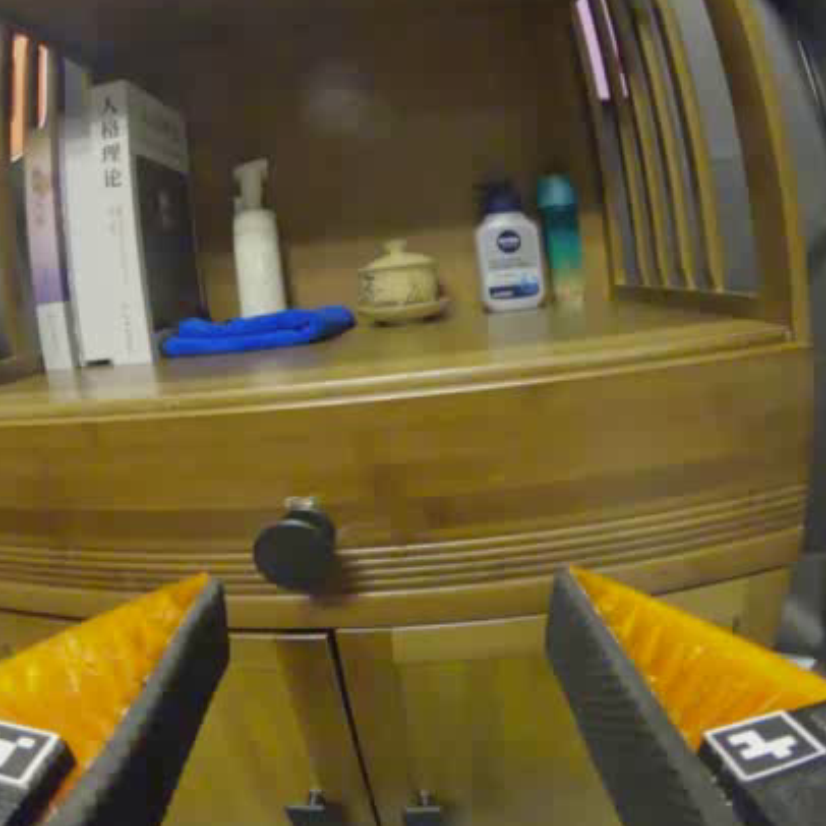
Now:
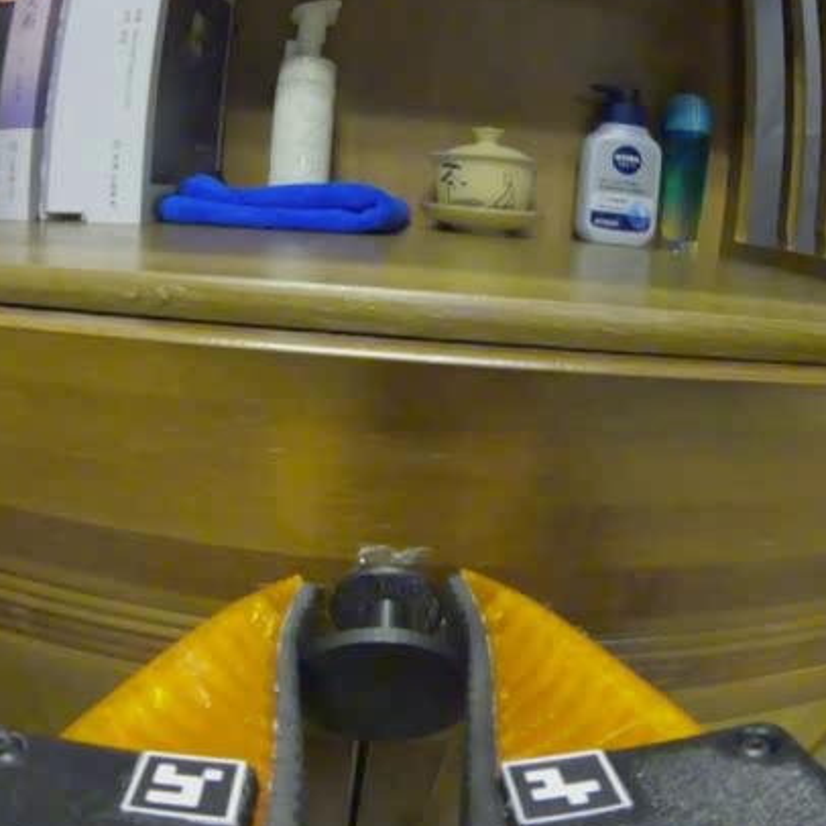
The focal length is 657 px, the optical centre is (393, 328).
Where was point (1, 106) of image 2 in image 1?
[35, 289]
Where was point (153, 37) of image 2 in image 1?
[132, 224]
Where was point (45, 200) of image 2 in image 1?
[82, 352]
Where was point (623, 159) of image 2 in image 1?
[506, 241]
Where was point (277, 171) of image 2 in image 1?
[246, 305]
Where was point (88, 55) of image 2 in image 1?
[90, 242]
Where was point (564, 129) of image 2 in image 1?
[464, 224]
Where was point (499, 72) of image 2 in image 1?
[401, 187]
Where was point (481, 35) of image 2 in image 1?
[380, 160]
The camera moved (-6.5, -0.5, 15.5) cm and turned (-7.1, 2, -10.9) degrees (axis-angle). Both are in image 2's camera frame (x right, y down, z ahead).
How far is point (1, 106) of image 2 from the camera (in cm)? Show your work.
In image 1: (35, 289)
Lens distortion: too large to triangulate
Depth by eye ≈ 32.8 cm
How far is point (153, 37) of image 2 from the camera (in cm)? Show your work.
In image 1: (132, 224)
Lens distortion: too large to triangulate
Depth by eye ≈ 33.3 cm
